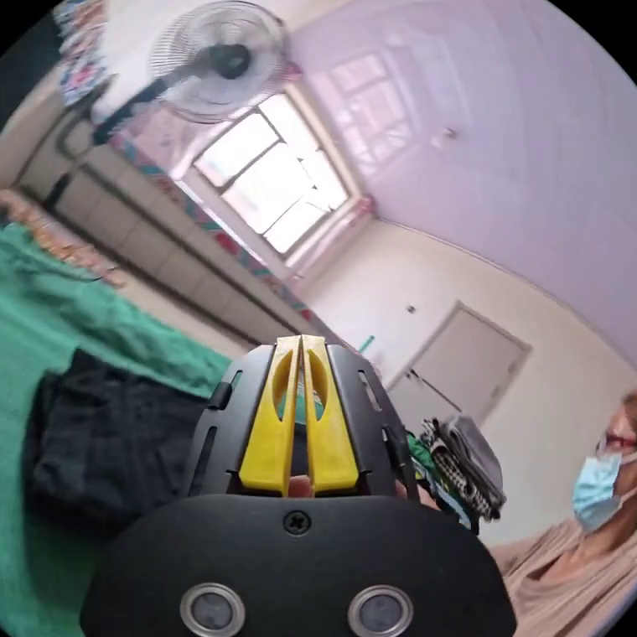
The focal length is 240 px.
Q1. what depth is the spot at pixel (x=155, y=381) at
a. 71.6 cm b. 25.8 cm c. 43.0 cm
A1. c. 43.0 cm

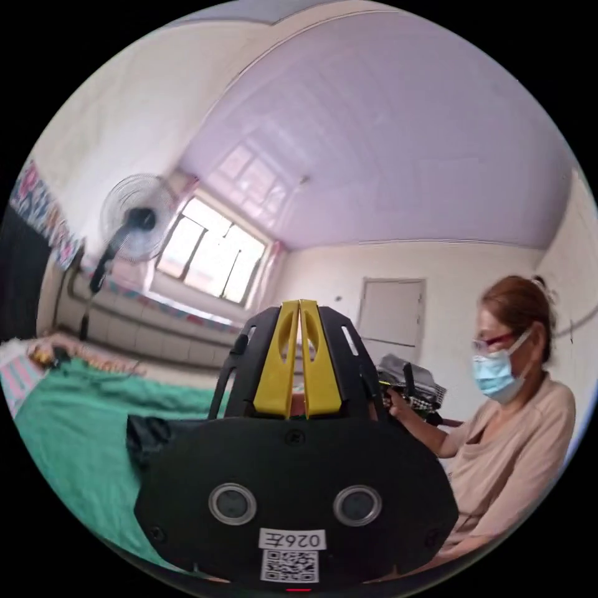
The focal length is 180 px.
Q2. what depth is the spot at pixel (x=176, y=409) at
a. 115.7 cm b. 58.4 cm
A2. b. 58.4 cm

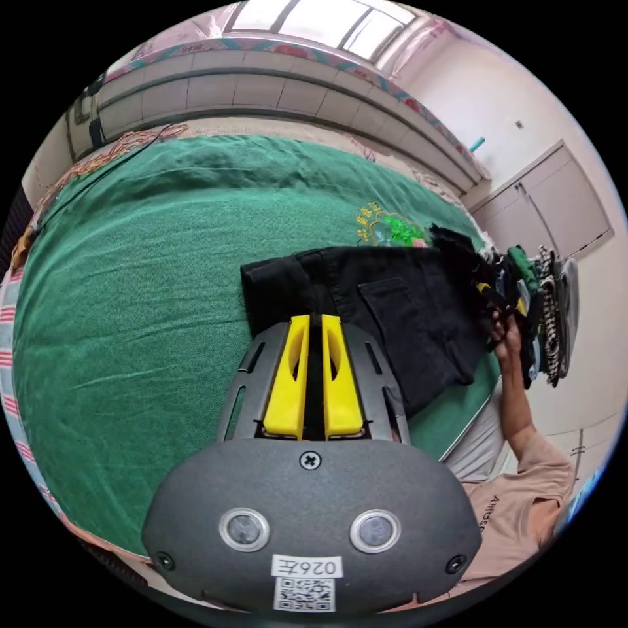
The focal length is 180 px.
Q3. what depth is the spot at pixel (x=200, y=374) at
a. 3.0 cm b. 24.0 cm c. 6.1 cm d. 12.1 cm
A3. b. 24.0 cm

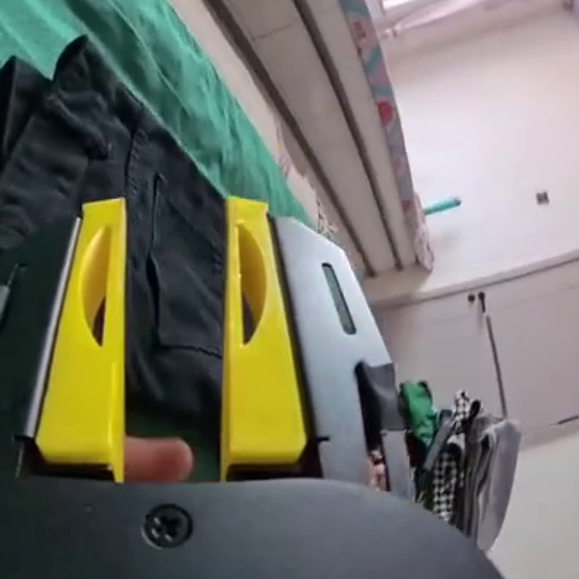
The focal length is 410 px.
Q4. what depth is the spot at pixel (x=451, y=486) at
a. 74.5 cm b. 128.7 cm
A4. b. 128.7 cm

